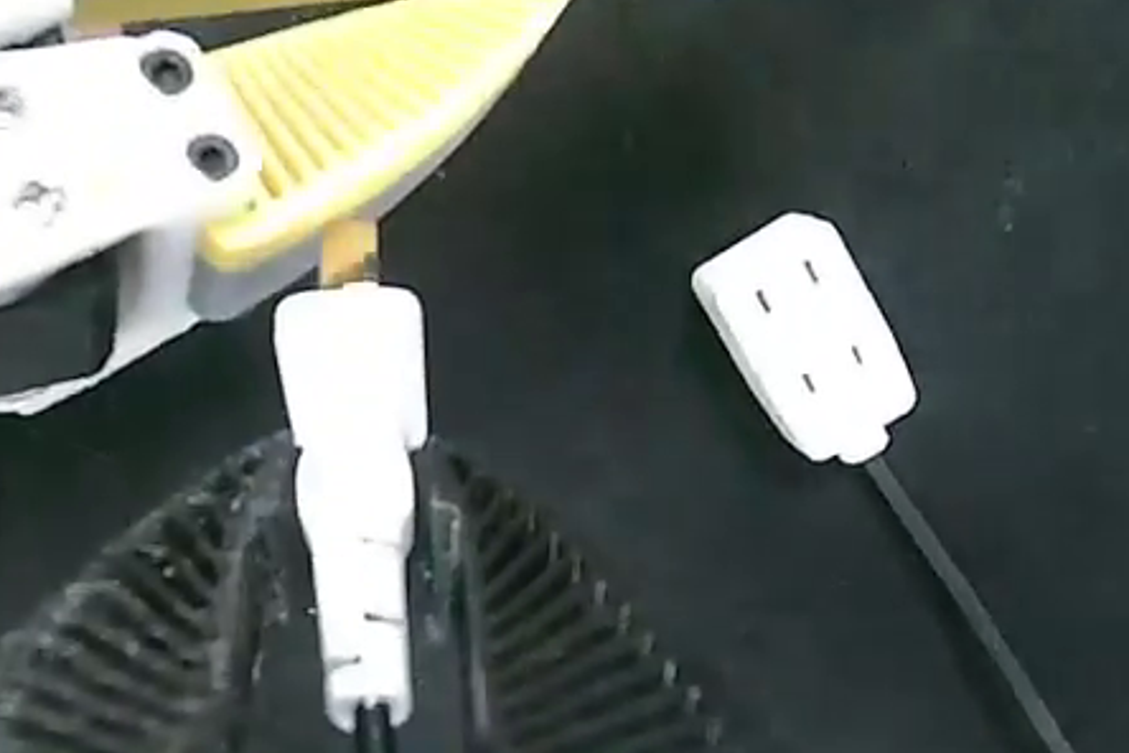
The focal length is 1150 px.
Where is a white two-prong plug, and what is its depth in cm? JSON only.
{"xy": [354, 451], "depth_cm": 12.8}
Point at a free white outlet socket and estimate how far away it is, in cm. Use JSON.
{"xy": [802, 337], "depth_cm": 24.9}
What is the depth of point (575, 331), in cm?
26.4
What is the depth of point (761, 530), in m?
0.271
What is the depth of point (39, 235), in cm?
11.2
